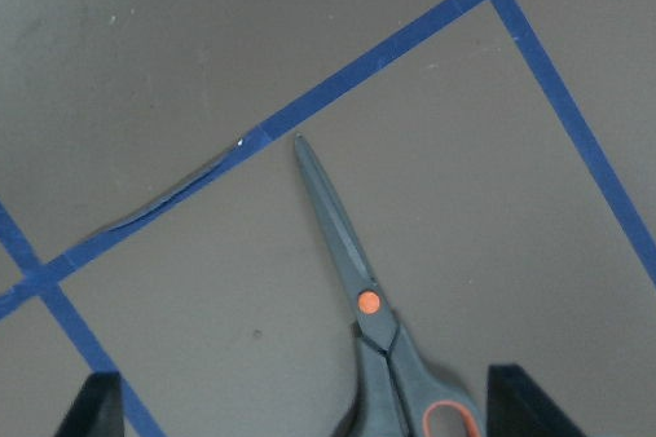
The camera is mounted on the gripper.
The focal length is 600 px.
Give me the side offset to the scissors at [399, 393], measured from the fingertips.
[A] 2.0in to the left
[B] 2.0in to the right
B
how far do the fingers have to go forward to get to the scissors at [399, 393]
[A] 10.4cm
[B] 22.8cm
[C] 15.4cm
A
